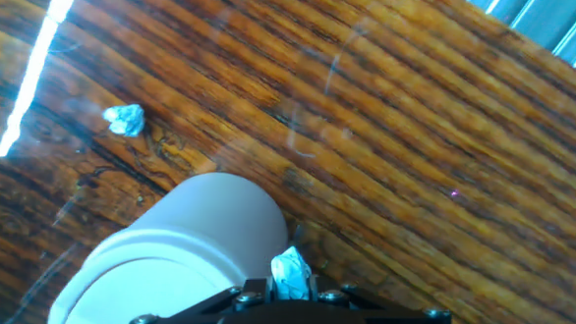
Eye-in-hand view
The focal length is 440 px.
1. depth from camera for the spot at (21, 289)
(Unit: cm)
52.1 centimetres
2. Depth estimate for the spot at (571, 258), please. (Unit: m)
0.390 metres
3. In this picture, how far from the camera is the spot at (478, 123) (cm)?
36.7 centimetres
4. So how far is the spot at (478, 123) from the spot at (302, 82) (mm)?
151 millimetres
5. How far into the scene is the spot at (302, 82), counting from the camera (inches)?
15.1 inches
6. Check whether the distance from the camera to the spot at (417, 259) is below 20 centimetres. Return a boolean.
False
